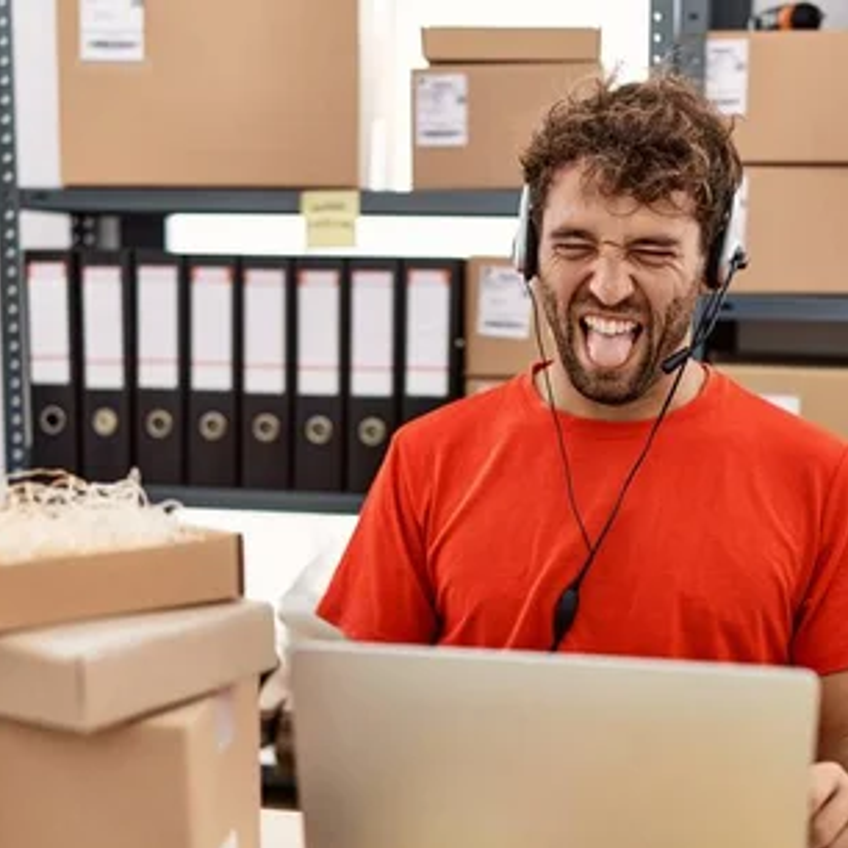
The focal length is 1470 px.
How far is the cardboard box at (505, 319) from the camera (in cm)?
207.8
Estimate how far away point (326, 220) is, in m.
2.100
